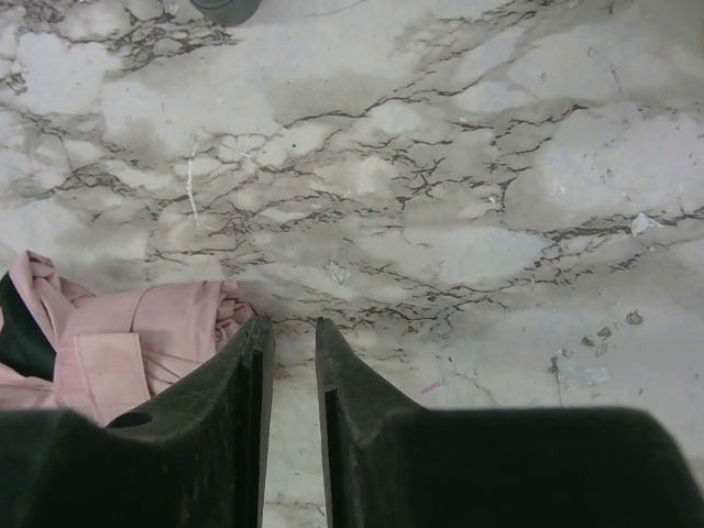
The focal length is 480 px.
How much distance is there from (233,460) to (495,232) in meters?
0.157

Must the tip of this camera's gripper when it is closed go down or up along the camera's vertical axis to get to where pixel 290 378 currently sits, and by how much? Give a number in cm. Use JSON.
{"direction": "down", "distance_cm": 3.5}

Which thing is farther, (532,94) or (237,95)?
(237,95)

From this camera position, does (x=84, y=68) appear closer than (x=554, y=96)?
No

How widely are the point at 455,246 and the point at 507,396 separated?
0.068 m

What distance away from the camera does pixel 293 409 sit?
227mm

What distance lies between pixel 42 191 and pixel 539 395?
0.265m

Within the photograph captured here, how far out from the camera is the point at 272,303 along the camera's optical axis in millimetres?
224

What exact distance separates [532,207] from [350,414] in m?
0.154

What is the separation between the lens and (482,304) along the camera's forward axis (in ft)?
0.683

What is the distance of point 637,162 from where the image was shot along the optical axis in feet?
0.635

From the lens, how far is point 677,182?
0.192 m

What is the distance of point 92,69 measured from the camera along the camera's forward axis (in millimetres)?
231

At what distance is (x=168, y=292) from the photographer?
0.644 ft

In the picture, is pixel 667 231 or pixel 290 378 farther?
pixel 290 378

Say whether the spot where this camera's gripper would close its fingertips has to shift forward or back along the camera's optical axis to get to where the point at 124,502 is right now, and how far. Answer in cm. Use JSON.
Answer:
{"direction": "back", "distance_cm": 10.6}

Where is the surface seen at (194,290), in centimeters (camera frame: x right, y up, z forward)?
(-6.7, -1.1, 19.6)

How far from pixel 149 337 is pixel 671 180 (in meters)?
0.210

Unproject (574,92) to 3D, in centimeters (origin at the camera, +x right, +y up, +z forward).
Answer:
(8.7, 6.7, 19.5)

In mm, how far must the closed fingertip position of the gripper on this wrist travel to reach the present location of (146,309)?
77

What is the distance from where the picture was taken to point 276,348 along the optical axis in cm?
22.6

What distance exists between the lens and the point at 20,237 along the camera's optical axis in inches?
9.72

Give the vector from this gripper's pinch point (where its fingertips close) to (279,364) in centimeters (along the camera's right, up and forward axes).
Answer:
(-1.6, -2.9, 7.8)

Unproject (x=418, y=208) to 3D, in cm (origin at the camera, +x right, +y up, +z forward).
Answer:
(2.8, 2.4, 20.9)

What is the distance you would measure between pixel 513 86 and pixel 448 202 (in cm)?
5.3
